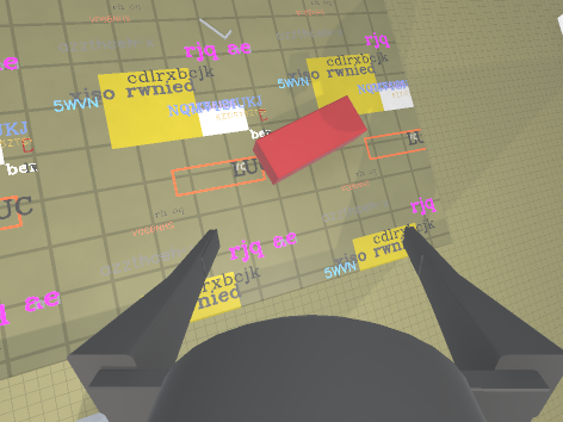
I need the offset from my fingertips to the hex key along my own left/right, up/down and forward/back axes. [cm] Left 11.4 cm, up 11.0 cm and forward 28.2 cm
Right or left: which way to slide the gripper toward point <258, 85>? Left
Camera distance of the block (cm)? 33.8 cm
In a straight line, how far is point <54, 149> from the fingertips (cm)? 30.3 cm
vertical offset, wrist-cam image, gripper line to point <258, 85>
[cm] Up 5.0 cm
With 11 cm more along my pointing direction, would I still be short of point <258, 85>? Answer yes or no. Yes
